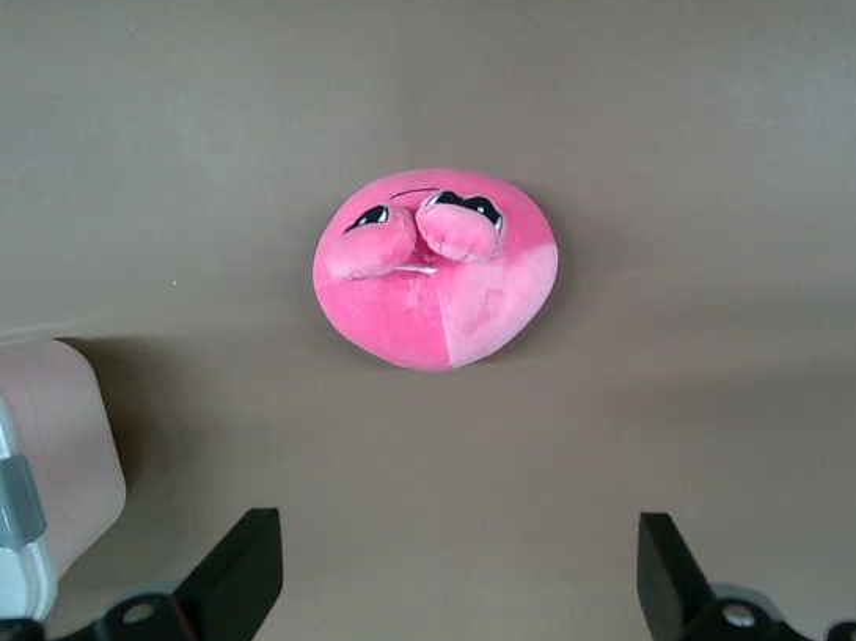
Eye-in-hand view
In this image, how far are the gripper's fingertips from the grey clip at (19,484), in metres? 0.434 m in a straight line.
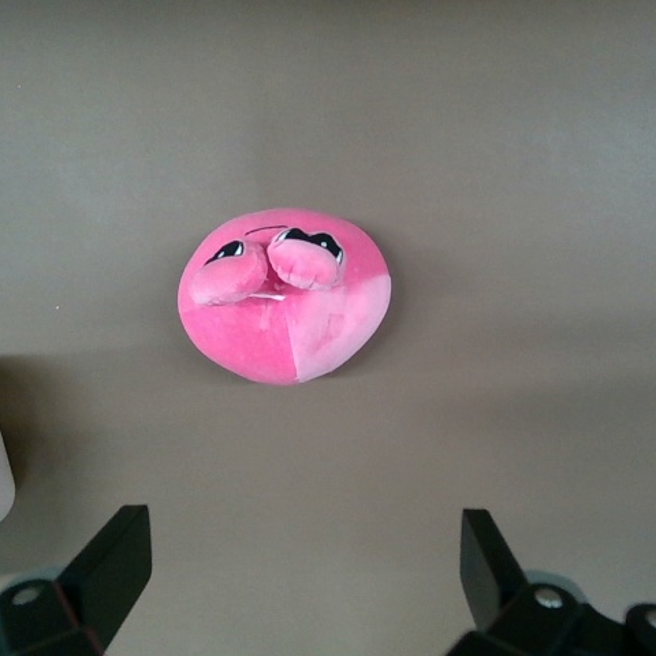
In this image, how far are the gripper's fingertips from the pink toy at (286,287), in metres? 0.257 m in a straight line.
